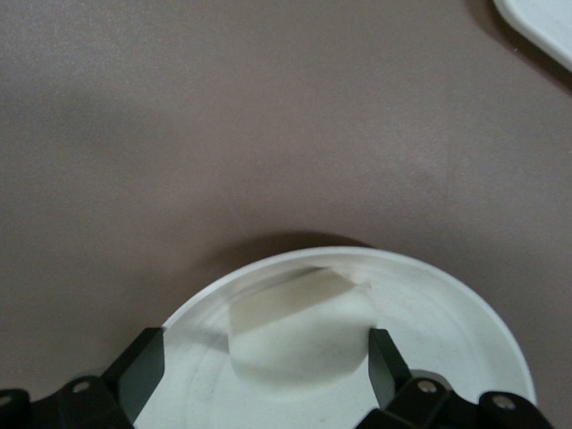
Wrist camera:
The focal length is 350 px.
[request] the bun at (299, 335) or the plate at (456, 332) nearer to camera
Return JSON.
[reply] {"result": "bun"}
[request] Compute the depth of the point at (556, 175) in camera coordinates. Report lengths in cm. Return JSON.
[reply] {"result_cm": 17.9}
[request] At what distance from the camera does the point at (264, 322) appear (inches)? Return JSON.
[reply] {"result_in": 5.8}
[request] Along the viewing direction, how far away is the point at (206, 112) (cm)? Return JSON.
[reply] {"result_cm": 15.1}
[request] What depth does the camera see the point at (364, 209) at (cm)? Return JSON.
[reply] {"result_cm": 17.0}
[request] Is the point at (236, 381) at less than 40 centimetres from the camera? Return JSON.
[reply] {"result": true}
